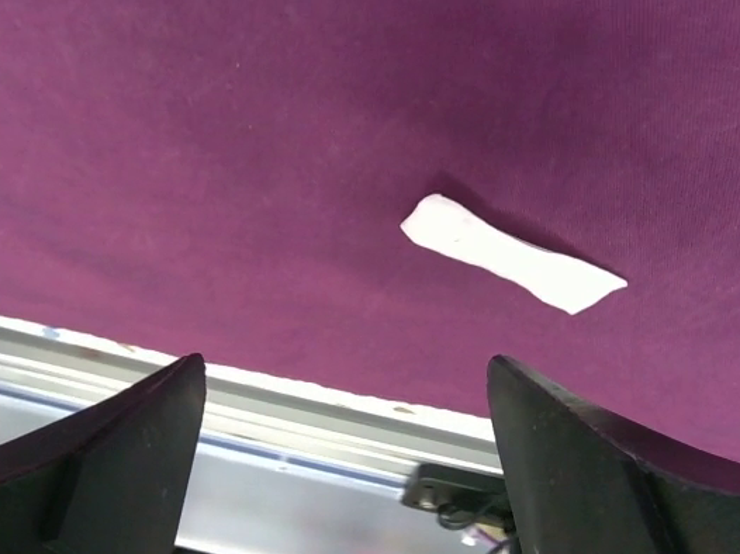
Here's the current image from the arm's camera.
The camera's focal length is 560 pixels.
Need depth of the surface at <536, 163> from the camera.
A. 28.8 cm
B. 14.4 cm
B

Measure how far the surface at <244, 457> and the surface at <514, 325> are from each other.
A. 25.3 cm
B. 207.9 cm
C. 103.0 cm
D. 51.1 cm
A

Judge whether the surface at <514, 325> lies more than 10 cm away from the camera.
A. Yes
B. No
A

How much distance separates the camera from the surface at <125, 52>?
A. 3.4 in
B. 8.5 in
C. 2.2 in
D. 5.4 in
D

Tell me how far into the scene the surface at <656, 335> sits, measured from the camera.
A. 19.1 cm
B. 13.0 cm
A

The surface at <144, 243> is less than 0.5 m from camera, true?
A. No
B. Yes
B

